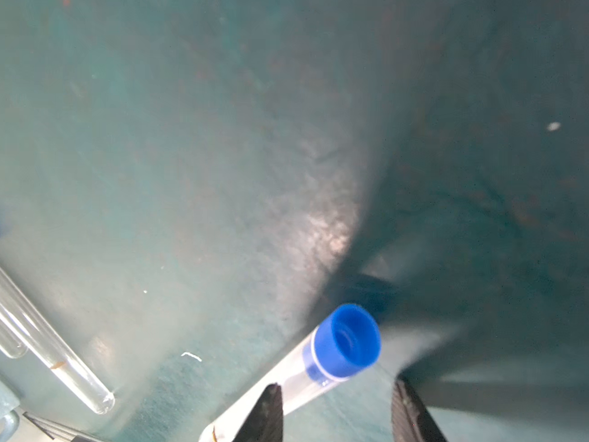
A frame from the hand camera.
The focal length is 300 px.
Operator: Would moving the gripper 0.1 m in its pointing direction leave it still before the test tube at x=17, y=320? True or false?
Robot: False.
Operator: Left of the end effector or right of it, where's the test tube at x=17, y=320?
Robot: Left.
